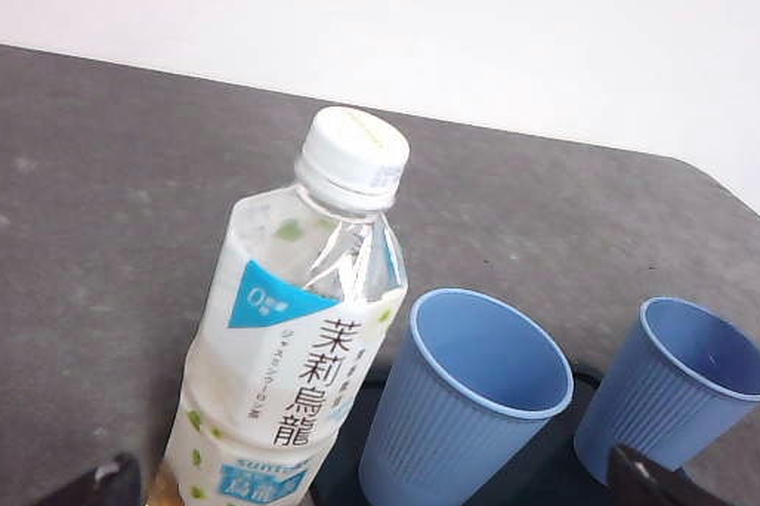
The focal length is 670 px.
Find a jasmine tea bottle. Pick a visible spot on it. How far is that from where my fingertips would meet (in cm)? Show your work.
Where the fingertips would meet: pixel (381, 468), depth ≈ 12.3 cm
Jasmine tea bottle: pixel (283, 394), depth ≈ 22.2 cm
Ahead = object depth − fingertip depth = 22.2 − 12.3 = 9.9 cm
Right of the fingertips ≈ -3.2 cm
Down from the fingertips ≈ -0.1 cm
Distance = √(ahead² + right² + down²) = √(9.9² + (-3.2)² + (-0.1)²) = 10.4 cm
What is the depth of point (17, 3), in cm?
59.5
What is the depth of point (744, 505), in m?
0.477
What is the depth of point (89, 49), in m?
0.644
